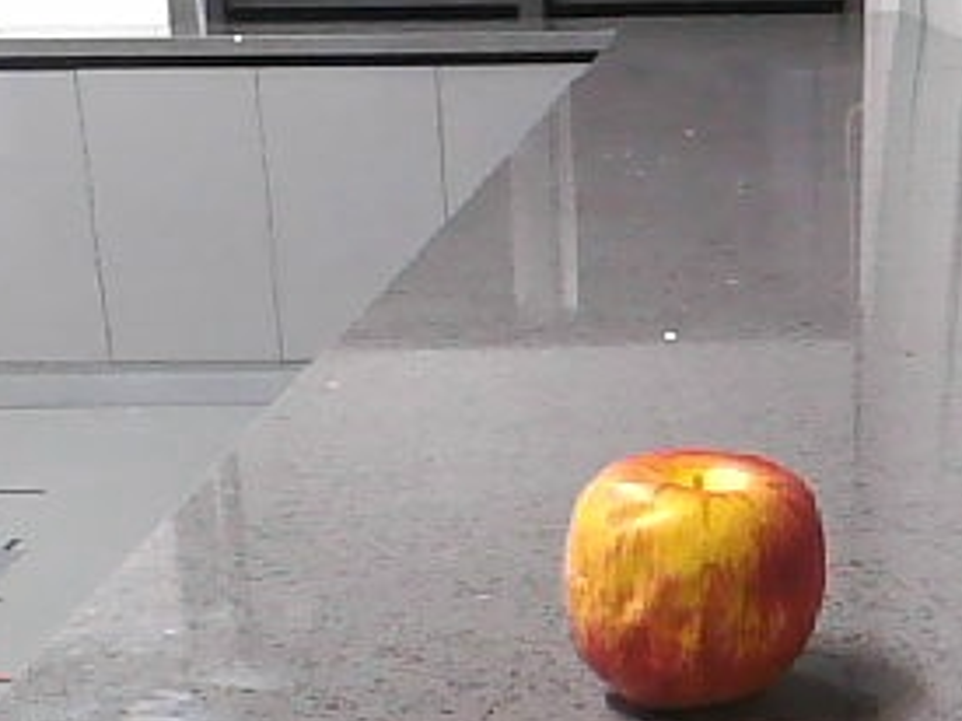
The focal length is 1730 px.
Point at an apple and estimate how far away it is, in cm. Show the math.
Pixel: (697, 579)
Edge pixels: (564, 579), (827, 579)
Span in pixels = 827 - 564 = 263 px
Actual span: about 6.9 cm
Depth = focal length * actual span / span in pixels = 1730 * 6.9 / 263 = 45.4 cm
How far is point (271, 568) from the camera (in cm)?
58.8
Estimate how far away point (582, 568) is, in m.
0.457
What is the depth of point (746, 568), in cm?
43.9
